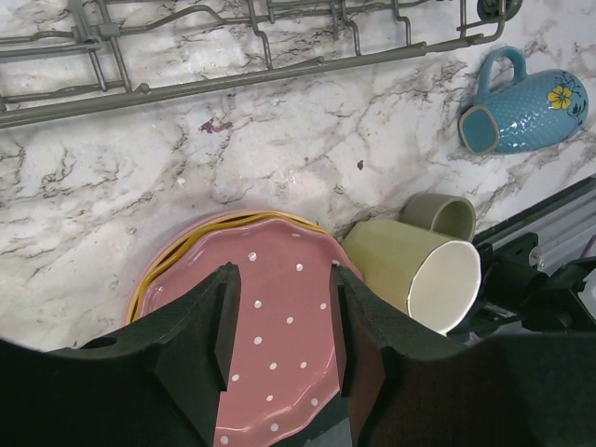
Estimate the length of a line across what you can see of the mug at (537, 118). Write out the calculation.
Real span: about 10.7 cm
Endpoints: (476, 93), (574, 133)
Apparent span = sqrt((574 - 476)^2 + (133 - 93)^2) = 106 px
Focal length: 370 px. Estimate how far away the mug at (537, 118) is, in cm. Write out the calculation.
Depth = focal length * real span / apparent span = 370 * 10.7 / 106 = 37.3 cm
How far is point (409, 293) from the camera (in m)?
0.271
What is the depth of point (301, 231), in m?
0.278
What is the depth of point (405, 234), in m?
0.308
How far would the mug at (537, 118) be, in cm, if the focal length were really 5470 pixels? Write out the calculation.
Depth = focal length * real span / apparent span = 5470 * 10.7 / 106 = 552.2 cm
